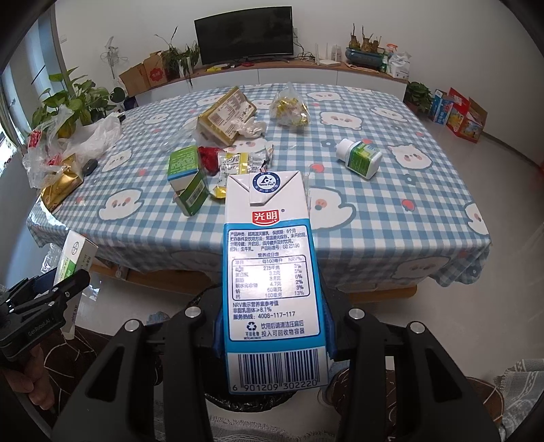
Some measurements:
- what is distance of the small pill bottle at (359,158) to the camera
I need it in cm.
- 29.0 cm
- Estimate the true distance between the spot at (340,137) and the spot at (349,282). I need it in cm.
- 27.5 cm
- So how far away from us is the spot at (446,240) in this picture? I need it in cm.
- 23.7 cm
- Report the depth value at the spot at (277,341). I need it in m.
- 0.073 m
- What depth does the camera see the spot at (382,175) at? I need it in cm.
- 31.6 cm
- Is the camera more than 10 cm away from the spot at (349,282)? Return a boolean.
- true
